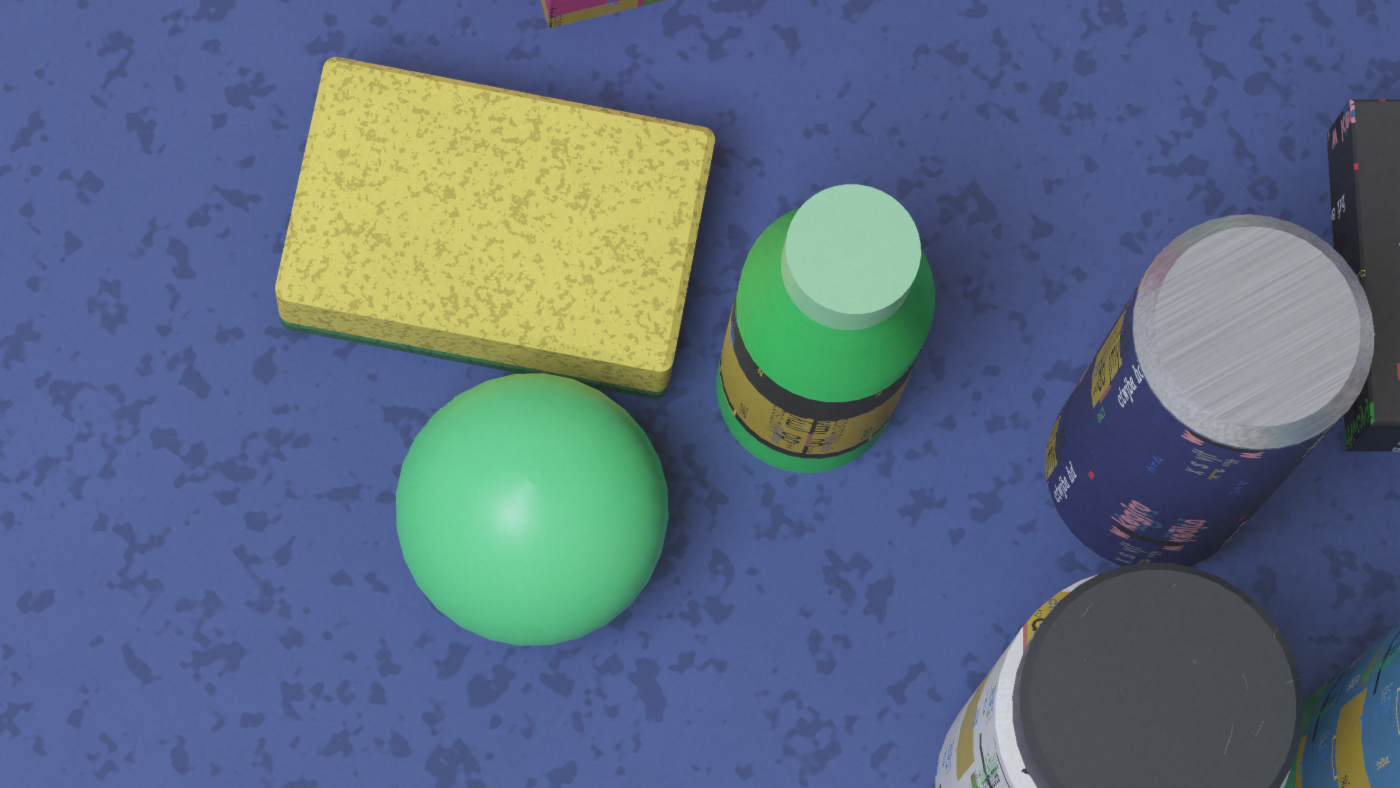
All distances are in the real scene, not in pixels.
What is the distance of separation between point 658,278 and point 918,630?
10.8 cm

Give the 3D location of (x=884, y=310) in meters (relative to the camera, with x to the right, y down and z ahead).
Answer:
(0.041, -0.018, 0.829)

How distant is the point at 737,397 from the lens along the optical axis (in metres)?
0.908

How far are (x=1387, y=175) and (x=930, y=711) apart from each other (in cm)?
17.6

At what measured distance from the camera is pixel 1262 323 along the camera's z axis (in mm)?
812

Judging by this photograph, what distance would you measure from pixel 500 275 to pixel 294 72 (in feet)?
0.283

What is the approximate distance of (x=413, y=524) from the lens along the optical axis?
87.8 cm

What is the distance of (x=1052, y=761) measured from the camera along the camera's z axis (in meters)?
0.787

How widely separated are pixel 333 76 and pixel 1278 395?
0.256m

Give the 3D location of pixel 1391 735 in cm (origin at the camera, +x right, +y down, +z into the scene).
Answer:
(14.6, 7.2, 79.3)

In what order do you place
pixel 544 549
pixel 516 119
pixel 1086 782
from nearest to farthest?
1. pixel 1086 782
2. pixel 544 549
3. pixel 516 119

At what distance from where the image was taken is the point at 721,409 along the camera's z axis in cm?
93.7

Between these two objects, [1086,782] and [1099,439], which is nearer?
[1086,782]

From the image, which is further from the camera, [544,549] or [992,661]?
[992,661]

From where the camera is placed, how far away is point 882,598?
92.9 cm

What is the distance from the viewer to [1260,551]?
0.938m

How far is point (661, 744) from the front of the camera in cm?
91.6
